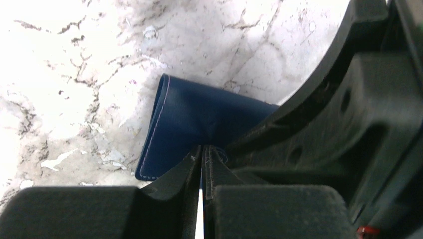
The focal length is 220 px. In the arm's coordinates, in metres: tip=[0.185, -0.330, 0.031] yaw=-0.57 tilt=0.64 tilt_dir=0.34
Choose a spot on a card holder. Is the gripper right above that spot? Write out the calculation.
Card holder: at (190, 119)
Spot straight below the gripper: (201, 147)
Offset right in the image ≈ -0.007 m
Offset up in the image ≈ 0.022 m
Image right, in the arm's axes = (cos(yaw), sin(yaw)) = (cos(-0.57), sin(-0.57)) = (0.842, -0.540)
Image up, in the arm's axes = (-sin(yaw), cos(yaw)) = (0.540, 0.842)
Move = offset right × image right + offset up × image up = -0.007 × (0.842, -0.540) + 0.022 × (0.540, 0.842) = (0.006, 0.022) m
Goal = tip + move = (0.185, -0.330) + (0.006, 0.022) = (0.191, -0.308) m
Distance to move = √(0.006² + 0.022²) = 0.023 m
Lined up (within 0.02 m)? 0.023 ≥ 0.02, so no
